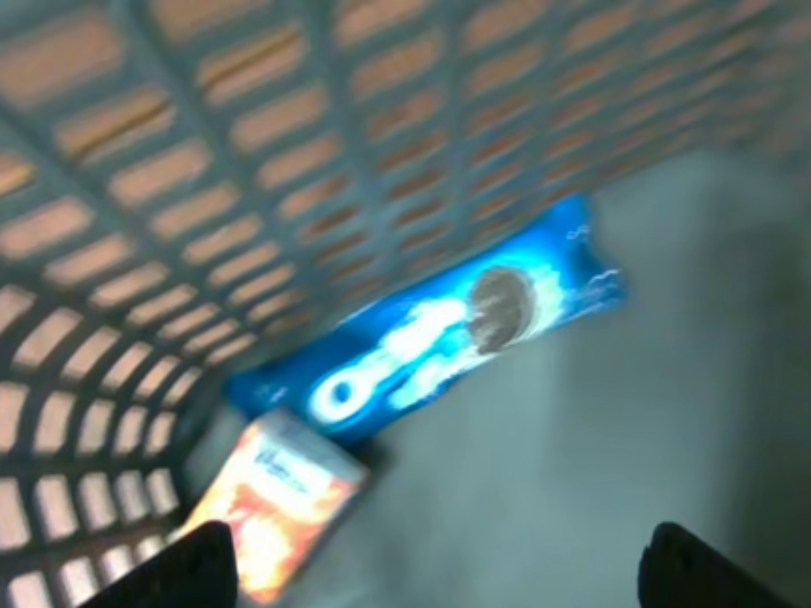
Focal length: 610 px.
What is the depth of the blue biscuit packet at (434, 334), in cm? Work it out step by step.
Real size ~ 17.1 cm
Opposite edges: (293, 411), (593, 250)
Apparent size = sqrt((593 - 293)**2 + (411 - 250)**2) = 340 px
Distance from the camera = focal length * real size / apparent size = 610 * 17.1 / 340 = 30.7 cm
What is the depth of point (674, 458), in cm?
30.8
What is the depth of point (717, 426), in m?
0.311
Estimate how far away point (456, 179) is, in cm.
25.4
